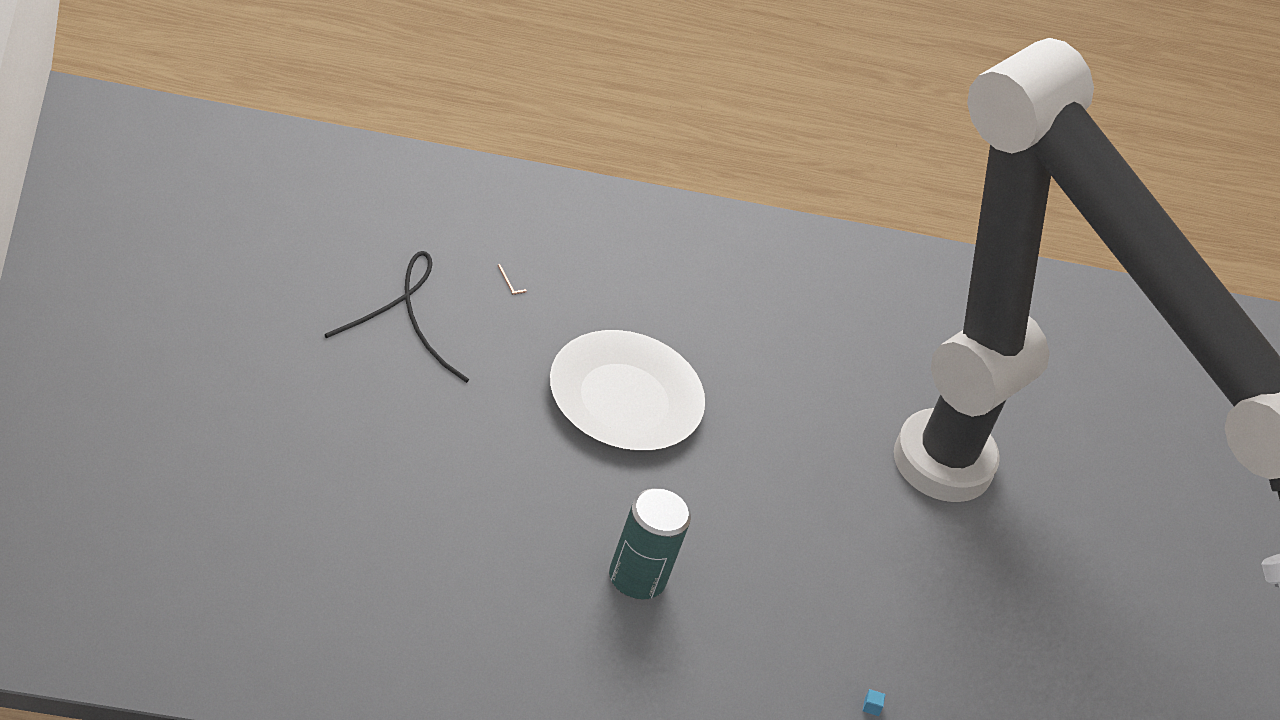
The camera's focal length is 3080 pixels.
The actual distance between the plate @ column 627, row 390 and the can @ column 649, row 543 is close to 0.3 metres.
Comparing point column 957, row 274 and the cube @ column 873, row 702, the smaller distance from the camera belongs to the cube @ column 873, row 702.
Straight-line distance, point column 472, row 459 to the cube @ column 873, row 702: 0.5 metres.
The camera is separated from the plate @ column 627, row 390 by 3.6 metres.
